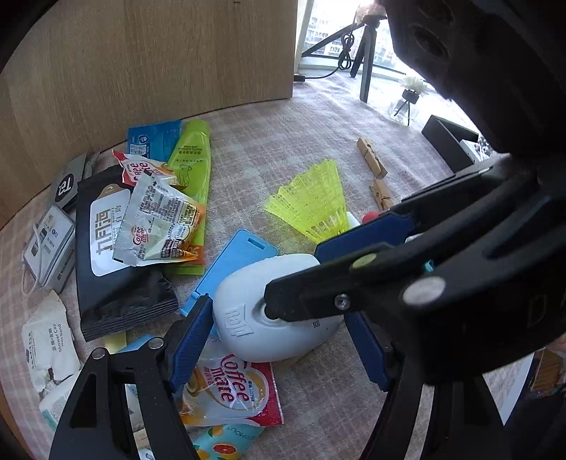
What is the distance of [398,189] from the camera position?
0.217 meters

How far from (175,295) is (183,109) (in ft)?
0.722

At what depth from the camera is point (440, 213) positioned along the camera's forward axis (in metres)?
0.087

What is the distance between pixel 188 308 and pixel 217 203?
8.7 centimetres

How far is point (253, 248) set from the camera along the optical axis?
15.6cm

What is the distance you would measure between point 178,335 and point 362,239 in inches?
4.06

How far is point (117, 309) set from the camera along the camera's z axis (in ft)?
0.351

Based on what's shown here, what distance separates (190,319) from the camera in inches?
3.45

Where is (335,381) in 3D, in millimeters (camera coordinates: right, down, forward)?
(39, 98, 125)

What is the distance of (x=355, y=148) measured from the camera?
0.236 metres

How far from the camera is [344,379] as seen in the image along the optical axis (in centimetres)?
12.5

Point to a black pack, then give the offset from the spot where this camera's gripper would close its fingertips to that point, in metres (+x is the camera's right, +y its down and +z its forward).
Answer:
(106, 241), offset (-0.123, -0.034, -0.012)

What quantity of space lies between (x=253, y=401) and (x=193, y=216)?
0.127 m

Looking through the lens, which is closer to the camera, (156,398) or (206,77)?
(156,398)

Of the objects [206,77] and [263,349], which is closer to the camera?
[263,349]

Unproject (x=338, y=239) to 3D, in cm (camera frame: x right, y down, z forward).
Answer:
(3.3, -0.1, 12.1)

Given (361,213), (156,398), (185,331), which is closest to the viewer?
(156,398)

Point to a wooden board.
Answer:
(142, 64)

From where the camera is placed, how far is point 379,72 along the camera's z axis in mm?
425
